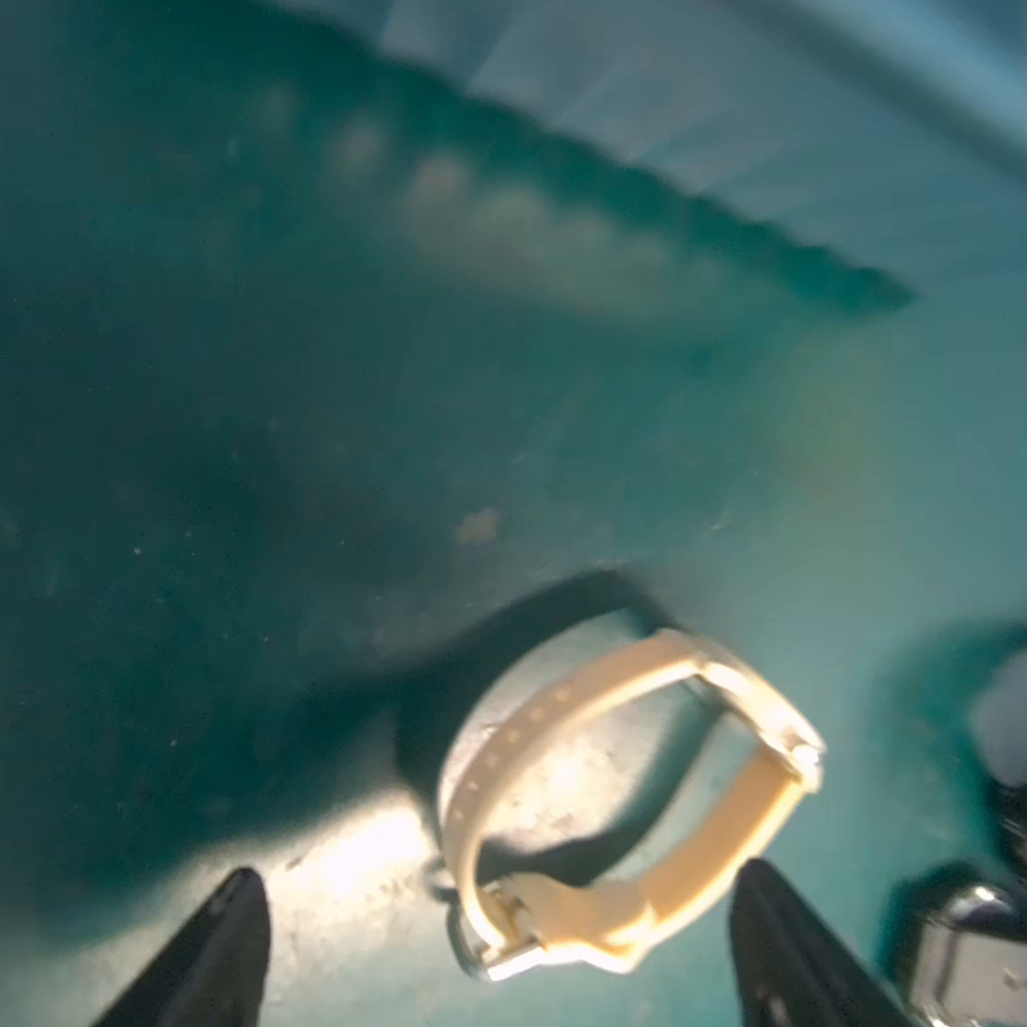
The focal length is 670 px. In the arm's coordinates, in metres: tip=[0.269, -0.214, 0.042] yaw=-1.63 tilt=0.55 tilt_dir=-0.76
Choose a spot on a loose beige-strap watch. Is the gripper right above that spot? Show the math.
Loose beige-strap watch: pixel (575, 701)
Spot straight below the gripper: (443, 771)
Error right in the image ≈ 0.021 m
Error up in the image ≈ 0.012 m
Image right, in the arm's axes = (cos(yaw), sin(yaw)) = (cos(-1.63), sin(-1.63)) = (-0.059, -0.998)
Image up, in the arm's axes = (-sin(yaw), cos(yaw)) = (0.998, -0.059)
Move = error right · image right + error up · image up = 0.021 · (-0.059, -0.998) + 0.012 · (0.998, -0.059) = (0.011, -0.022) m
New position = tip + move = (0.269, -0.214) + (0.011, -0.022) = (0.280, -0.236) m
Distance to move = √(0.011² + (-0.022)²) = 0.025 m
Lined up (within 0.02 m)? 0.025 ≥ 0.02, so no
